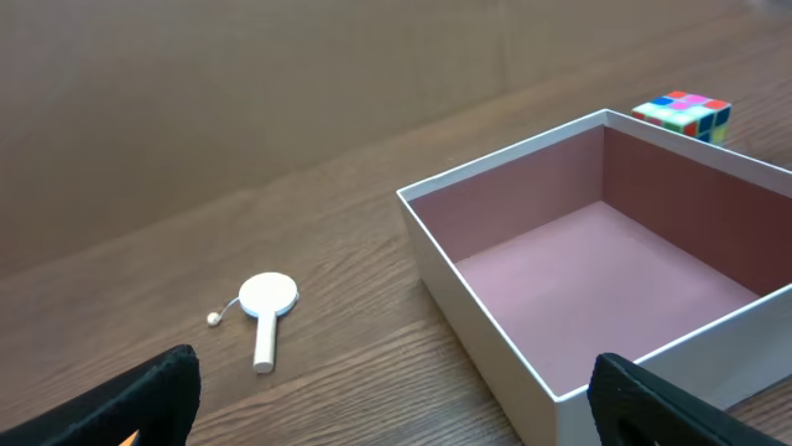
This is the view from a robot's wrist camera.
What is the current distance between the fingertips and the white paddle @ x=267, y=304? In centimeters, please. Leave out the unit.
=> 27.8
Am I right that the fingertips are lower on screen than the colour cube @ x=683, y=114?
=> yes
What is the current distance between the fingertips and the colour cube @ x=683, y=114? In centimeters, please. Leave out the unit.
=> 39.3
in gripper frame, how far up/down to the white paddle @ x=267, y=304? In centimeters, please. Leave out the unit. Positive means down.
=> 14.3
